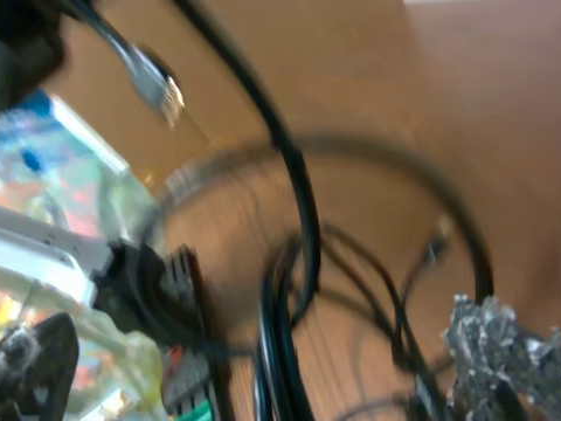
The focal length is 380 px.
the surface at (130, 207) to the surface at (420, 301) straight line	85.3 cm
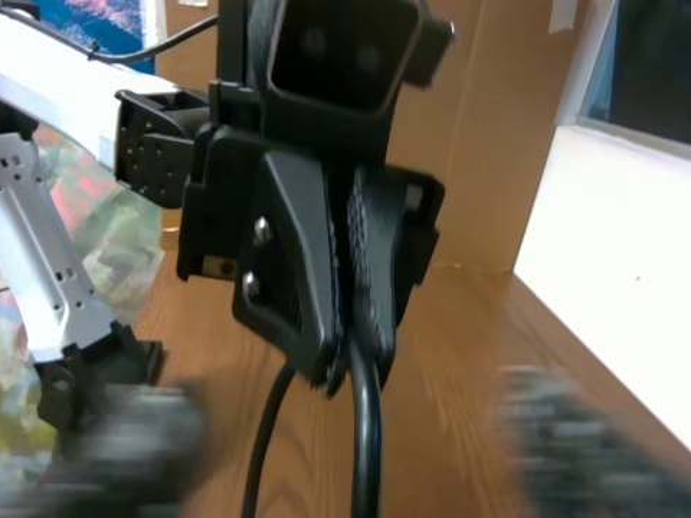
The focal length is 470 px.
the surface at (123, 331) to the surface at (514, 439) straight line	51.0 cm
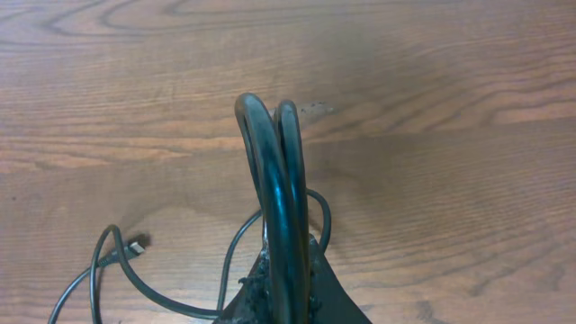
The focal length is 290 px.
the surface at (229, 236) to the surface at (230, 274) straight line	4.1 cm
